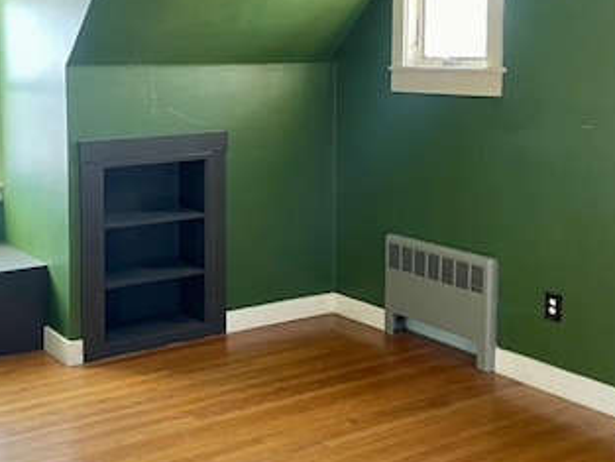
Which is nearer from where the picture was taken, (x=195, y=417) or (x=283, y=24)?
(x=195, y=417)

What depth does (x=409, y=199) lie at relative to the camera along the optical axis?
493 cm

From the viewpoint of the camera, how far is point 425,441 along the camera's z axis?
3.81m

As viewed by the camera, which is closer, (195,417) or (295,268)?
(195,417)

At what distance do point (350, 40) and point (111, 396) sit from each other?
2287 mm

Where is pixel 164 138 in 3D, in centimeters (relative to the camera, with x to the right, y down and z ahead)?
(-72, -46, 468)

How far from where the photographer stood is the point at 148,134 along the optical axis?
464 centimetres

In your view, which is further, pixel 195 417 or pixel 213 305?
pixel 213 305

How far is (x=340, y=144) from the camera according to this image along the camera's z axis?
532cm

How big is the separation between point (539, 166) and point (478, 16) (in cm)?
80

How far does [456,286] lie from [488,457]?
3.85 feet

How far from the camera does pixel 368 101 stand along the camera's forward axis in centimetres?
508

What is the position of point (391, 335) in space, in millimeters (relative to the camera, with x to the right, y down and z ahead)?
(439, 543, 5098)

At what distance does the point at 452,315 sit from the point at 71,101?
2117mm

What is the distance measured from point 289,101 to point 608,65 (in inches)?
70.8

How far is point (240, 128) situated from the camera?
4.98m

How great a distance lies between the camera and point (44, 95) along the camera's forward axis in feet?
14.9

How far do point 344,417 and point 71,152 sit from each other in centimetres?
175

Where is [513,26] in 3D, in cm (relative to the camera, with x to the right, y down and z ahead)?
(92, -91, 425)

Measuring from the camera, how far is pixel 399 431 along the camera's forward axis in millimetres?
3893

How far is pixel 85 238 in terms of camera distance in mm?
4486
